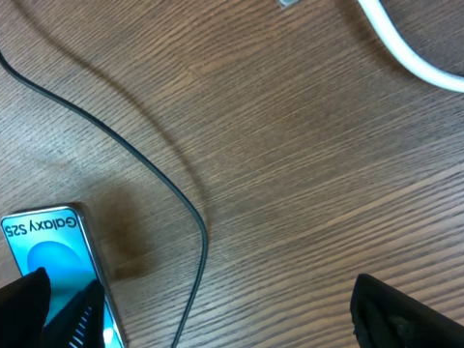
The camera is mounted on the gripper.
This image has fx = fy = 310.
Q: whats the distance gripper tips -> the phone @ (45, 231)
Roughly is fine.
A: roughly 7 inches
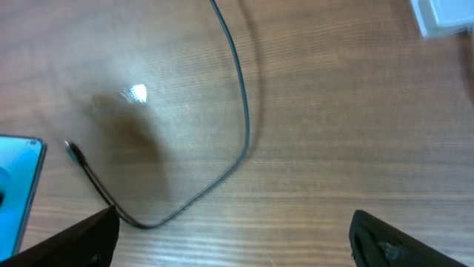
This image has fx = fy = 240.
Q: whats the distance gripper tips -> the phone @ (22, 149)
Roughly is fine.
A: roughly 8 inches
